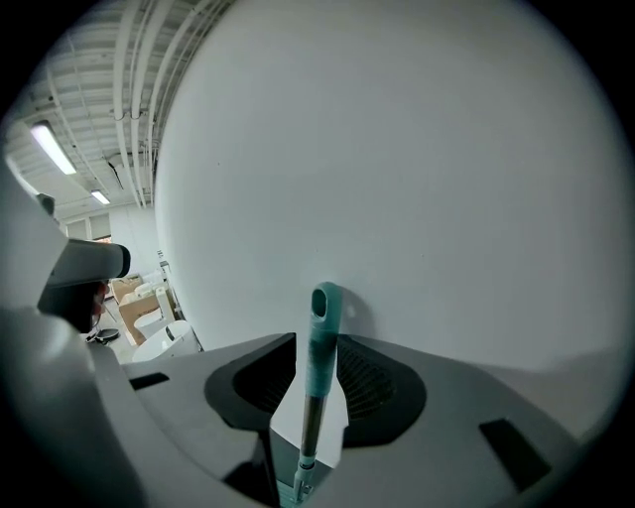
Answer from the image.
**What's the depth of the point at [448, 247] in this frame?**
6.5 cm.

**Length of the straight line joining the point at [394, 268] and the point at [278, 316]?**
13.2 cm.

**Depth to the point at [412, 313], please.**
8.2 cm.

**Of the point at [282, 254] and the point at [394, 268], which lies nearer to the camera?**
The point at [394, 268].

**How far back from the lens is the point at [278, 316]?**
16.0 cm.

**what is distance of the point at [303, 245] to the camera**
11.8 cm.

